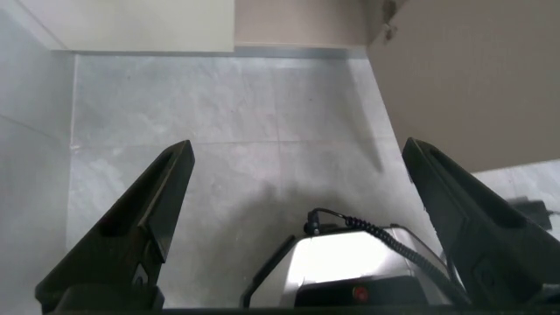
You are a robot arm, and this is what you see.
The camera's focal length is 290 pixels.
Q: How much distance separates the camera from the point at <397, 81>?
a. 0.704 metres b. 1.105 metres
A: a.
Q: Depth to the point at <539, 22>, please.
a. 0.397 metres b. 0.618 metres c. 0.255 metres d. 0.963 metres
A: a.
Q: How far is it from the point at <18, 274> over to the point at <351, 115>?
a. 0.897 metres b. 1.774 metres c. 0.229 metres d. 0.454 metres
A: a.
Q: What's the camera depth reading for the point at <18, 274>?
a. 0.361 metres b. 0.566 metres
A: b.
Q: Let me check the distance from the point at <397, 81> to the point at <244, 62>.
a. 0.262 metres b. 0.756 metres c. 0.445 metres
A: c.
Q: Guess how far the point at <351, 115> is from the lens.
a. 0.446 metres b. 0.889 metres c. 0.112 metres d. 0.224 metres
A: b.
Q: Can you see whether the point at <244, 62> or the point at <522, 147> is farther from the camera?
a. the point at <244, 62> b. the point at <522, 147>
A: a.
Q: What's the range from the camera to the point at <470, 69>?
a. 0.727 metres b. 0.513 metres
A: b.
